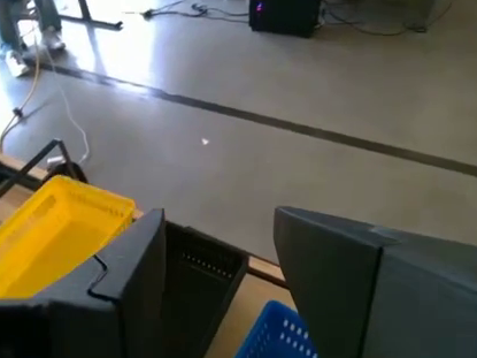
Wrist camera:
> How much further along its pointing direction must the tool tip go to reach the level of the blue basket seen at (278, 345)?
7.9 inches
> I need to center on the blue basket seen at (278, 345). Shift left or right?
right
> How much reach is still needed along the approach axis to get level with the black basket seen at (207, 265)?
10.9 inches
